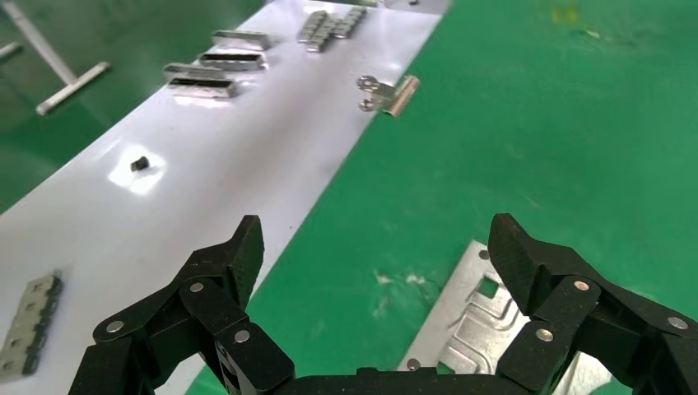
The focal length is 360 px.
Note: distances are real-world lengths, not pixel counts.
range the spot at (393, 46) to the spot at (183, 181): 0.424 meters
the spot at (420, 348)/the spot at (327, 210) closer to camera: The spot at (420, 348)
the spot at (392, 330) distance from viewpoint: 0.256 meters
